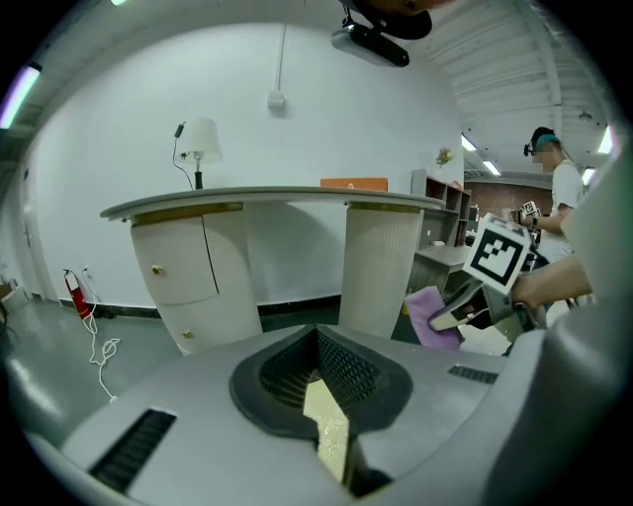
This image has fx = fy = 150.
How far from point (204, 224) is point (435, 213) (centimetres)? Straight-line distance, point (435, 213) to point (204, 224): 156.6 cm.
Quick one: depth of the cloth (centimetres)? Measured from the camera, the cloth is 21.4 cm away.
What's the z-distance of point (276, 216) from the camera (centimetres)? The estimated depth of point (276, 216) from the camera is 80.1 cm.
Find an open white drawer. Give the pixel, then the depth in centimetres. This image doesn't seem to have an open white drawer in it.
